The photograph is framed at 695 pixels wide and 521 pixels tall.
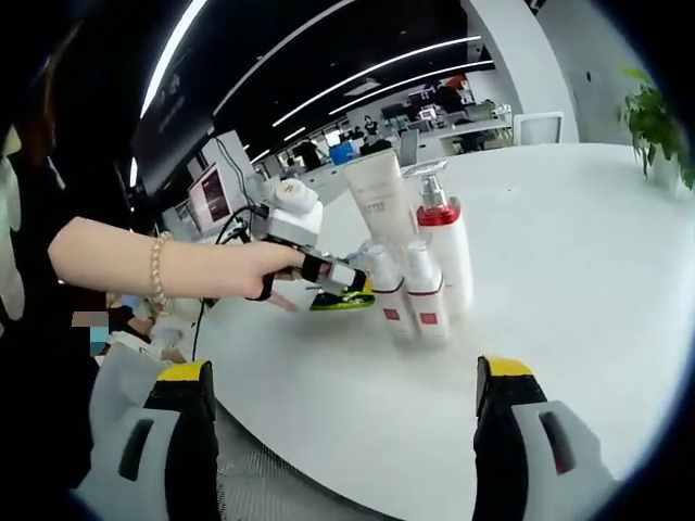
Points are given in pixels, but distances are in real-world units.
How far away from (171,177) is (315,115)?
5.140 meters

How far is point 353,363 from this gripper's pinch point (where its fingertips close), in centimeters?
13.3

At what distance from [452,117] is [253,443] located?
13.680 feet

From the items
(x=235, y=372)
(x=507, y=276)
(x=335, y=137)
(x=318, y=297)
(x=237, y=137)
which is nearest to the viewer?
(x=507, y=276)

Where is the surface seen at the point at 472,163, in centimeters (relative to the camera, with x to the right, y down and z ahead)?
(49.0, -37.4, 72.0)

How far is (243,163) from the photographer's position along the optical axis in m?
4.113

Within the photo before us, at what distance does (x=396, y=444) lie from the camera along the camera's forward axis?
0.144 m

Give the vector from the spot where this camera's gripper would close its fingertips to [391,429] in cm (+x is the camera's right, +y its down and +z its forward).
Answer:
(3.0, 9.2, 3.1)

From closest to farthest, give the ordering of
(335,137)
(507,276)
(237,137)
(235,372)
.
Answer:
(507,276) < (235,372) < (237,137) < (335,137)

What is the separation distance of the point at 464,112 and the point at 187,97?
3780mm

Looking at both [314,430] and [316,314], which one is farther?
[316,314]

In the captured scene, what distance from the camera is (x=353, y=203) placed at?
0.847 m

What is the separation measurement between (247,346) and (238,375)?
2.50 inches

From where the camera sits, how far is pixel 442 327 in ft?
0.632

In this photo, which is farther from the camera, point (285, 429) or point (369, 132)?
point (369, 132)

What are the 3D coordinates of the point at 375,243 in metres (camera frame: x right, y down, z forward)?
(0.027, -0.015, 0.201)

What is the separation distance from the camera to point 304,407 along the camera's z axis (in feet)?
0.699

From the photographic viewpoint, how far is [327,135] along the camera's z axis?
4.943m

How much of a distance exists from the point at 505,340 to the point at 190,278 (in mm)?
323

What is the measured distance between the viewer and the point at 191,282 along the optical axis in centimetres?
19.6

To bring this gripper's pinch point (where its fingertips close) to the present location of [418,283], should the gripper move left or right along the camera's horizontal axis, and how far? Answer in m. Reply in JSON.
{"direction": "right", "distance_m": 0.047}

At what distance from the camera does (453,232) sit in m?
0.180

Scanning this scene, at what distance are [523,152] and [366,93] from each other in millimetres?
5401

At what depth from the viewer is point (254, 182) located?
3738 mm

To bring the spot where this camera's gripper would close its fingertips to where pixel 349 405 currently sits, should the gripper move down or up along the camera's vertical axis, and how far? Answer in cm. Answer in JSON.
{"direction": "down", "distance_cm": 9.0}

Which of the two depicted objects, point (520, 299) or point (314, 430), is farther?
point (520, 299)

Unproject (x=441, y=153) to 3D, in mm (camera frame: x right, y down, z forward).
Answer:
(1007, -1120, 2048)
